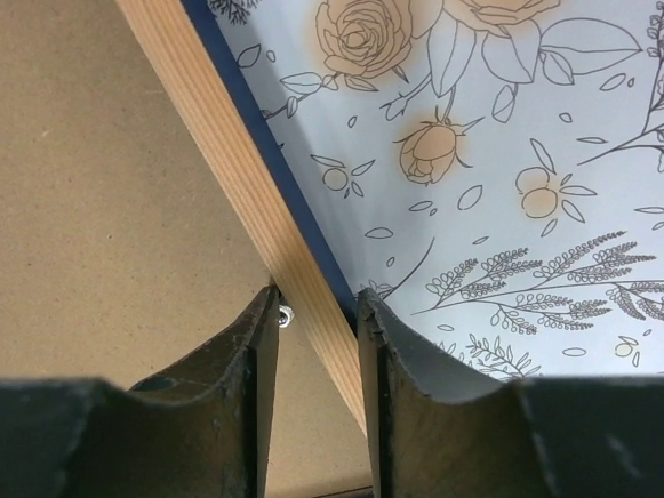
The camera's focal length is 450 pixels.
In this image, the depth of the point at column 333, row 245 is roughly 15.3 cm.
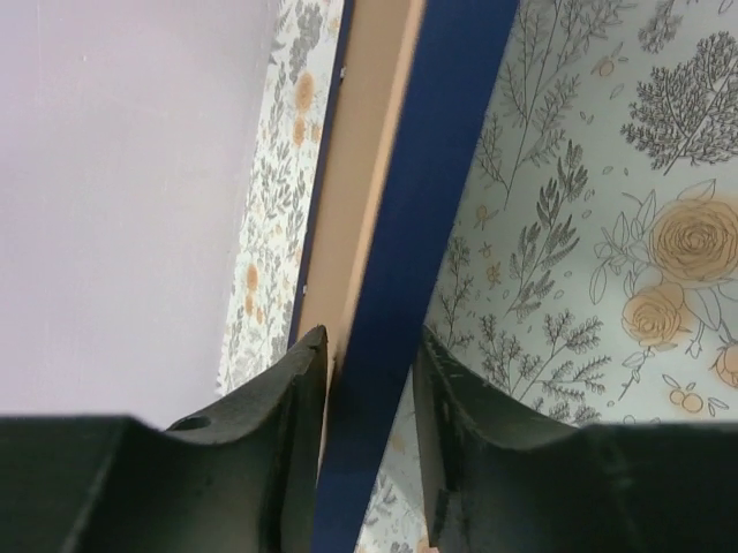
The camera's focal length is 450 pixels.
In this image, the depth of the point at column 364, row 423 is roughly 12.7 cm.
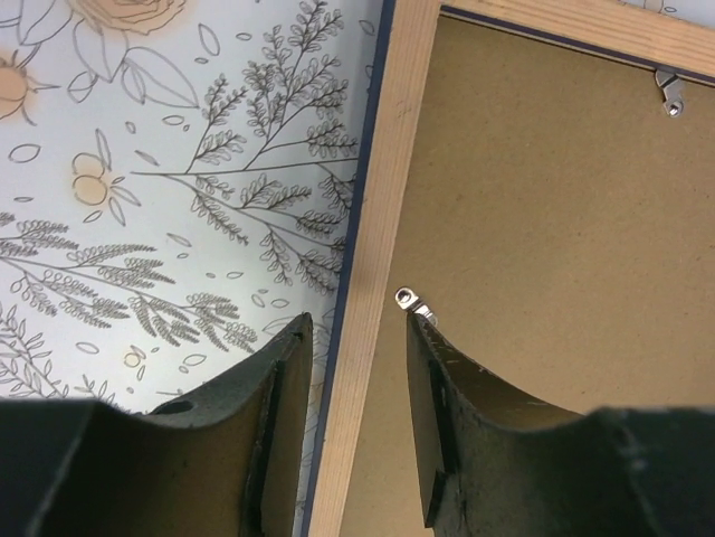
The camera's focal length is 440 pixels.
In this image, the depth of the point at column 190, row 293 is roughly 17.0 cm.
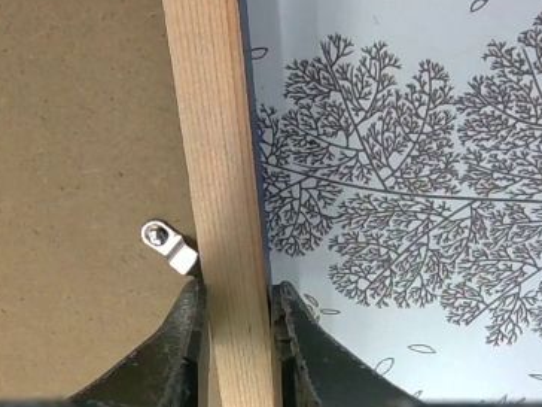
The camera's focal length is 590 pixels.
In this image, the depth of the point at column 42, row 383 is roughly 16.8 cm.
